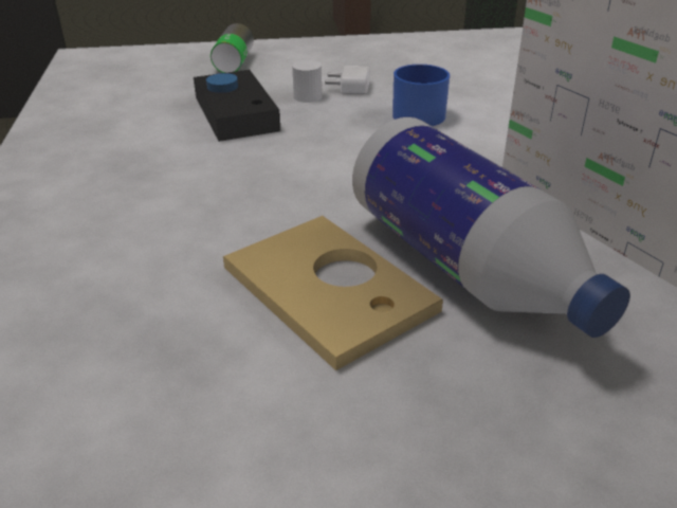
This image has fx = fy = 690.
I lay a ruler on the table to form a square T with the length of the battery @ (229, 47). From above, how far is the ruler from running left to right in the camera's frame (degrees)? 6 degrees
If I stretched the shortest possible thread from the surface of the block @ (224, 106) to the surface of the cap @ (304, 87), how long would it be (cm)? 3.2cm
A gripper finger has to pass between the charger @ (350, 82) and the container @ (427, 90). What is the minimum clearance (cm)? 4.2cm
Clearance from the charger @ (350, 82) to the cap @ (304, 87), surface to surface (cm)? 0.7cm
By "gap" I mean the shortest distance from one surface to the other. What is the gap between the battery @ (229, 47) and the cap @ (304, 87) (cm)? 7.7cm
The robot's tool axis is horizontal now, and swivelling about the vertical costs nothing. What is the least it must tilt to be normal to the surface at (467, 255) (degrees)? 11 degrees
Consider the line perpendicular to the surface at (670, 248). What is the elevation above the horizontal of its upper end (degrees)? 0 degrees
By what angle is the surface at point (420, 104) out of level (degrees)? 89 degrees
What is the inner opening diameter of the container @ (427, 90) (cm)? 4.4cm
